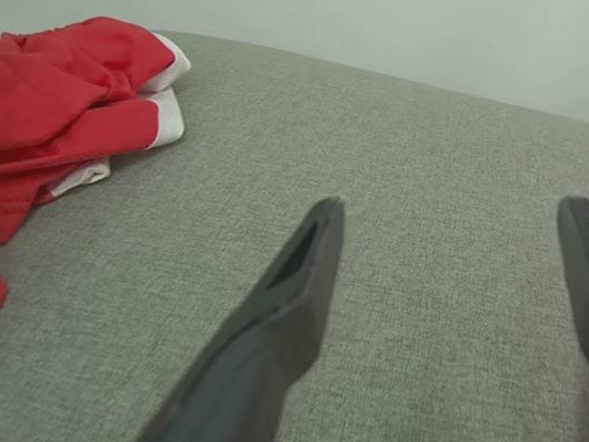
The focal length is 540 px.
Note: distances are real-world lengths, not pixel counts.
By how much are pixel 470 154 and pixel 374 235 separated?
9.9cm

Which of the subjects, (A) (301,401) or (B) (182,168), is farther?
(B) (182,168)

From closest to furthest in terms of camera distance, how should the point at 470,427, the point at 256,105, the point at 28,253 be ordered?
the point at 470,427 < the point at 28,253 < the point at 256,105

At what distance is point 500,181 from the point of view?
27.6 centimetres

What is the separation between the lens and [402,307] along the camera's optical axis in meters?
0.208

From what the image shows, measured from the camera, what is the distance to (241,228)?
243 mm

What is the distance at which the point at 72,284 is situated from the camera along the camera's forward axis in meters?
0.221

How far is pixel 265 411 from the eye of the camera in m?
0.076

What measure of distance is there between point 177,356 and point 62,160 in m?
0.104

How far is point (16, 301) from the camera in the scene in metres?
0.217

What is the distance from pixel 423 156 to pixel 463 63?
0.951 feet

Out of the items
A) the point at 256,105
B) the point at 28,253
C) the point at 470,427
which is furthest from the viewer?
the point at 256,105

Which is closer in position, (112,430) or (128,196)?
(112,430)

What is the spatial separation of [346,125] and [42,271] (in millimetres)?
166

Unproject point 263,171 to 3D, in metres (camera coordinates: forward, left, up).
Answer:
(0.275, 0.014, 0.024)

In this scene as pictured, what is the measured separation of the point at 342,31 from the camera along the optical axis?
1.824ft

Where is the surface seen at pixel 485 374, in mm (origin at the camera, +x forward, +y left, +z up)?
(185, -65, -54)

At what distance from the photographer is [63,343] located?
202 mm

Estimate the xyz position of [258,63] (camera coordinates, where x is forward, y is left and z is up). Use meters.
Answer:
(0.394, 0.026, 0.112)

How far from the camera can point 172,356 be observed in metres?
0.196

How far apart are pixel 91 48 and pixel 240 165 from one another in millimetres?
109

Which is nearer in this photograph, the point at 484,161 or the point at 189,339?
the point at 189,339

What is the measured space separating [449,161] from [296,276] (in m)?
0.224
